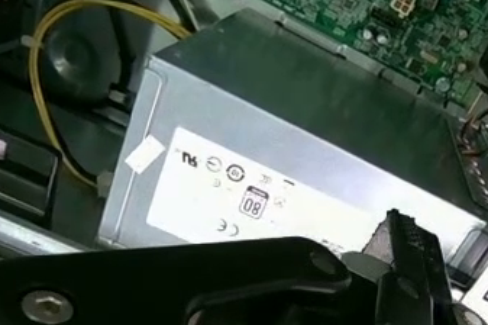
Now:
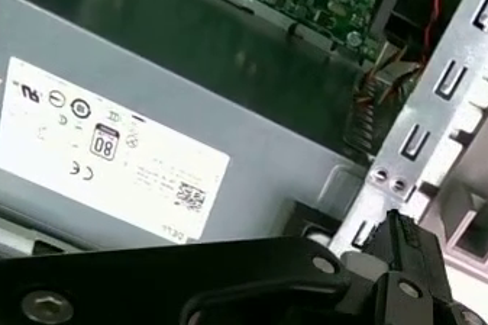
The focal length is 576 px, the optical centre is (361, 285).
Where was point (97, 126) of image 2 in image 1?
[248, 189]
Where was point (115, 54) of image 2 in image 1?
[274, 125]
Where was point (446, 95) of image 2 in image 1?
out of view
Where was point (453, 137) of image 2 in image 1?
out of view
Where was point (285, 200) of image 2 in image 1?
hidden
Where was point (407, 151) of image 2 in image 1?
out of view
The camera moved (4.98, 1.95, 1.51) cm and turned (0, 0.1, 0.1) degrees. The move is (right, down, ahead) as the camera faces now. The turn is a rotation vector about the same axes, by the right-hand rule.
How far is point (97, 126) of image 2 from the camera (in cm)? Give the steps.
Match in image 1: (248, 189)
Lens distortion: small
With the camera's turn undone = (248, 189) rotated by (0, -0.1, -0.1) degrees = (247, 189)
Parallax in x = 247 - 97 = 150 px
Pixels from centre = 247 - 361 = -114 px
Depth = (focal length × move right - pixels from centre × move ahead) / parallax = (576 × 4.98 - (-114) × 1.51) / 150 = (2868.48 - (-172.14)) / 150 = 3040.62 / 150 = 20.3 cm
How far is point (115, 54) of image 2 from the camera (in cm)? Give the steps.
Match in image 1: (274, 125)
Lens distortion: small
With the camera's turn undone = (274, 125) rotated by (0, -0.1, -0.1) degrees = (273, 125)
Parallax in x = 273 - 115 = 158 px
Pixels from centre = 273 - 361 = -88 px
Depth = (focal length × move right - pixels from centre × move ahead) / parallax = (576 × 4.98 - (-88) × 1.51) / 158 = (2868.48 - (-132.88)) / 158 = 3001.36 / 158 = 19.0 cm
